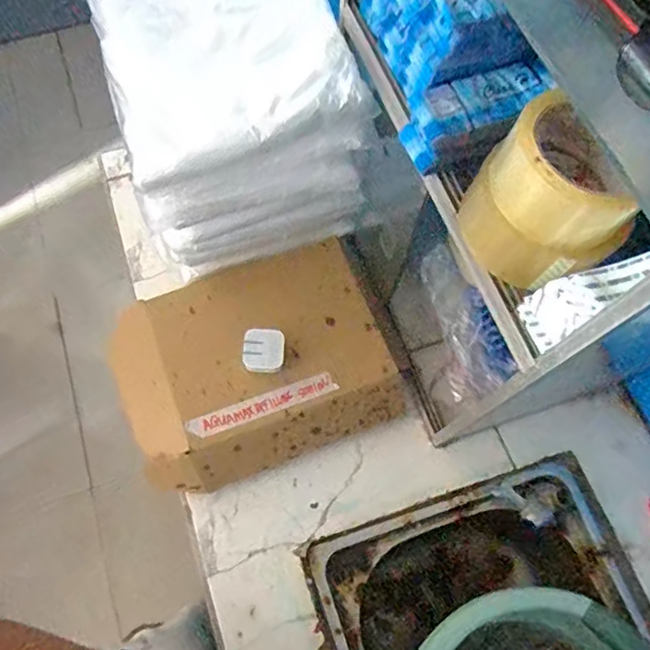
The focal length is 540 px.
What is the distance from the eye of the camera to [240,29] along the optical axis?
1.809ft

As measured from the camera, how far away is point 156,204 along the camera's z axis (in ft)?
1.759

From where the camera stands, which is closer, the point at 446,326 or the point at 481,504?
the point at 446,326

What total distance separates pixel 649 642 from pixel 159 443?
58.9 cm

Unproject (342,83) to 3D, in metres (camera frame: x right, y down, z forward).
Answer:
(0.015, -0.223, 0.504)

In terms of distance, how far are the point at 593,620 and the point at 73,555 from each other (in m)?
1.270

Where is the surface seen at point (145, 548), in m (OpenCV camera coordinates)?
(-0.489, 0.610, 1.443)

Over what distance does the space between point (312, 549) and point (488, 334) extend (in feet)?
1.071

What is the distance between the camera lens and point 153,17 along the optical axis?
54.5 cm

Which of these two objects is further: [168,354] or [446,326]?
[168,354]

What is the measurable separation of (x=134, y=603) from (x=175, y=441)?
3.340ft

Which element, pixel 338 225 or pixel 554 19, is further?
pixel 338 225

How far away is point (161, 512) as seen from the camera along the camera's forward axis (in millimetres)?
1485

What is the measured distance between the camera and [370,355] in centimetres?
63.4

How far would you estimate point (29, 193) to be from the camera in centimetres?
157.8

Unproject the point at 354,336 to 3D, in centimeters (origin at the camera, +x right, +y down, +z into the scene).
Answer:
(3.5, 1.4, 64.4)

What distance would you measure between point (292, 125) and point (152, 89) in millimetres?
147

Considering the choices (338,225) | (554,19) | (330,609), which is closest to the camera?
(554,19)

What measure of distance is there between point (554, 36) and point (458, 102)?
10.2 cm

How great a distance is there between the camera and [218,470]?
0.615 metres

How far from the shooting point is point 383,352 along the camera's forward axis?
63.6cm

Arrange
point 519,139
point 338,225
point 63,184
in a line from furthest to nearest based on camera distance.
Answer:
1. point 63,184
2. point 338,225
3. point 519,139

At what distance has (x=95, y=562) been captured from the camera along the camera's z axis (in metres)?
1.394
